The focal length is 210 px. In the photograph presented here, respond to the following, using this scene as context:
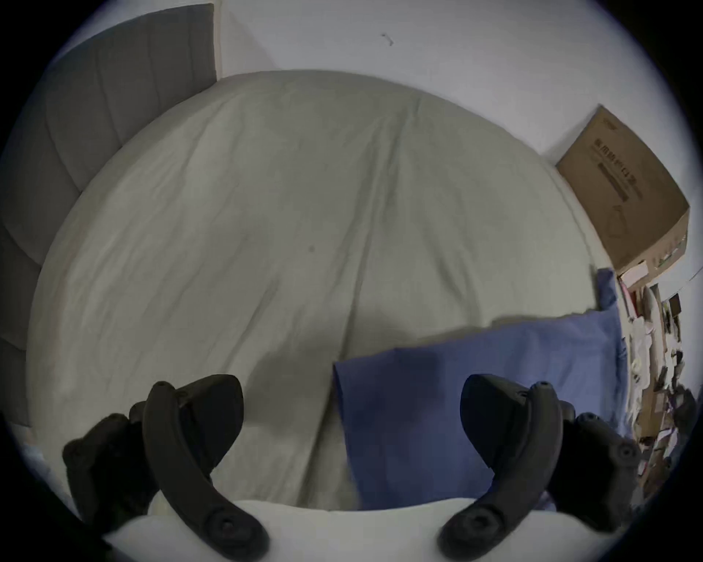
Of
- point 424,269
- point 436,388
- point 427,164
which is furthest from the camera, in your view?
point 427,164

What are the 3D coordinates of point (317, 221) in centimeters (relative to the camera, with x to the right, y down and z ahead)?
(-2.4, -4.3, 14.3)

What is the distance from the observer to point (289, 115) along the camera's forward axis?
0.22m

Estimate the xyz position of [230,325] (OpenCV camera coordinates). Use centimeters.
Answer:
(-6.8, 2.4, 10.3)

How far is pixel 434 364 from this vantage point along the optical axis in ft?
0.36

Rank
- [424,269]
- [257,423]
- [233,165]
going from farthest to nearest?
[233,165] → [424,269] → [257,423]

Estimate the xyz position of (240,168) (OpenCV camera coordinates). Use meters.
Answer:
(-0.105, -0.108, 0.160)

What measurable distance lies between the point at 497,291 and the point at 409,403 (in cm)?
11.5

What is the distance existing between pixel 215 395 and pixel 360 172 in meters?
0.20

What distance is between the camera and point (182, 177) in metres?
0.15

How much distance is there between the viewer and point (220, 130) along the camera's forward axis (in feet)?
0.63

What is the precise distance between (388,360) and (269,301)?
0.07m

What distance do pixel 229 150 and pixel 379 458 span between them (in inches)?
11.40

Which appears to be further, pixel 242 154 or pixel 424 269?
pixel 242 154

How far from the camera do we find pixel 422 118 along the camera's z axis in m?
0.30

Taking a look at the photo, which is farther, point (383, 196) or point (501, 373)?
point (383, 196)

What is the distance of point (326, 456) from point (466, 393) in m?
0.08

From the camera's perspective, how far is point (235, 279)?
11.5 cm

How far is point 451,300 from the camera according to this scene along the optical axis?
133 mm

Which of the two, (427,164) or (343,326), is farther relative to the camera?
(427,164)

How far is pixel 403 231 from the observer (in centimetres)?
15.3

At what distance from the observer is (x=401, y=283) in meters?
0.13

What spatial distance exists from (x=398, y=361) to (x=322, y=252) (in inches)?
3.20
